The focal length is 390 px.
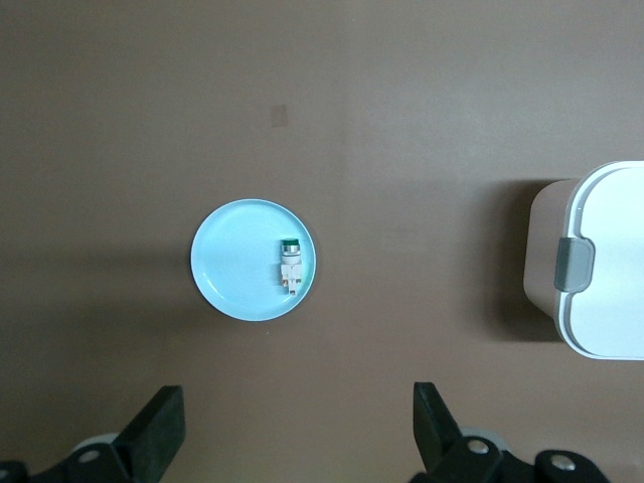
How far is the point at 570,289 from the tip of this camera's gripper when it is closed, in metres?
0.416

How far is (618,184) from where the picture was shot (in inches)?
17.23

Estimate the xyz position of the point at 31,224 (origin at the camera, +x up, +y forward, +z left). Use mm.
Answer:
(31, 579, 440)

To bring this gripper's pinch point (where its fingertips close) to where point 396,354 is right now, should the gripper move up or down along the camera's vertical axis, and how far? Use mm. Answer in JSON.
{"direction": "down", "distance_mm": 112}

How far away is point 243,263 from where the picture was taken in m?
0.592

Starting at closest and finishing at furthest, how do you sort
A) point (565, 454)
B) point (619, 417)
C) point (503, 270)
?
point (565, 454) < point (503, 270) < point (619, 417)

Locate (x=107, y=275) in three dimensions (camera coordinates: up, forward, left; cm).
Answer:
(-4.5, 59.4, 33.4)

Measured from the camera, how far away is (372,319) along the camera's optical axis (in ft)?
2.015

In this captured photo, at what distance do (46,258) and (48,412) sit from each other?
0.254 meters

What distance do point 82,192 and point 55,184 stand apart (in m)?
0.039

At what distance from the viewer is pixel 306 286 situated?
58.7 cm

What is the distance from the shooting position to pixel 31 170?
0.567 metres

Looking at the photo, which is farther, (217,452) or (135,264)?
(217,452)

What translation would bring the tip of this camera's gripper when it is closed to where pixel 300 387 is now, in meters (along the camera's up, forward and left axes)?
(-0.167, 0.464, 0.030)

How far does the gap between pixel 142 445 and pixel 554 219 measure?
52.3 cm

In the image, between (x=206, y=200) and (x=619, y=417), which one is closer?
(x=206, y=200)

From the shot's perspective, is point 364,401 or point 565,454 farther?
point 364,401

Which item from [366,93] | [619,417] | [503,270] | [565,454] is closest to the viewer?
[565,454]

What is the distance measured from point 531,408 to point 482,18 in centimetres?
61.3

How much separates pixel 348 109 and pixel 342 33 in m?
0.104

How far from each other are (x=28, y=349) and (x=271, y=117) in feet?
1.721

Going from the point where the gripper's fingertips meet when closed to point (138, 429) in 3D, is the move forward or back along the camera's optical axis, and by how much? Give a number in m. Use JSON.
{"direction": "back", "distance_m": 0.047}

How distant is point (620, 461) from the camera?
0.661 metres

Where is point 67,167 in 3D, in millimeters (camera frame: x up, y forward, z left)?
(115, 568, 378)

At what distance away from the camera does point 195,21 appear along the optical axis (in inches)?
21.34

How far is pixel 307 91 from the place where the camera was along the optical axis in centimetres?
56.0

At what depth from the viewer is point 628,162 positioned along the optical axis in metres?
0.437
